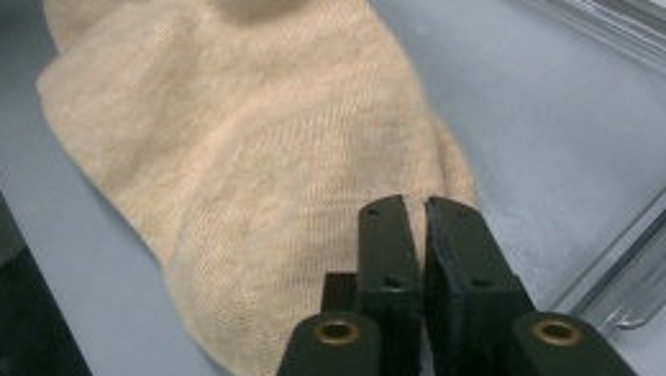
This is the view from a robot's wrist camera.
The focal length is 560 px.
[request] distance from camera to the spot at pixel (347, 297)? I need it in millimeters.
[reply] 79 mm.
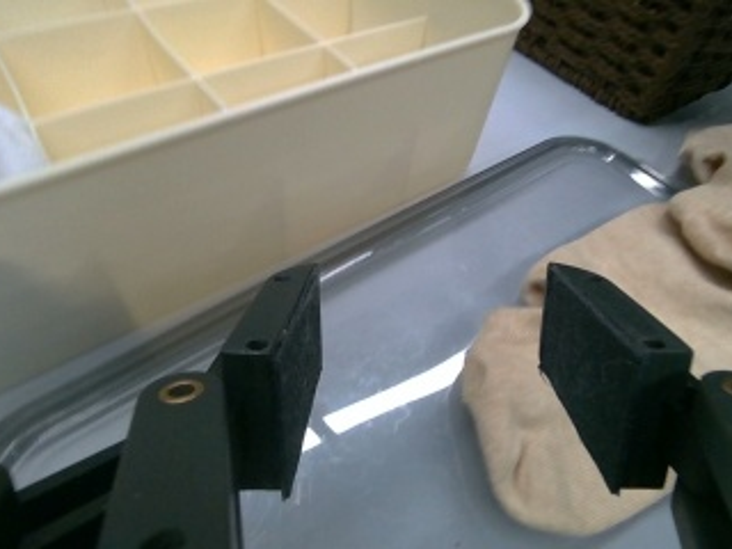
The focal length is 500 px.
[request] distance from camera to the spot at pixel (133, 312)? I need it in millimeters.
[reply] 164 mm.
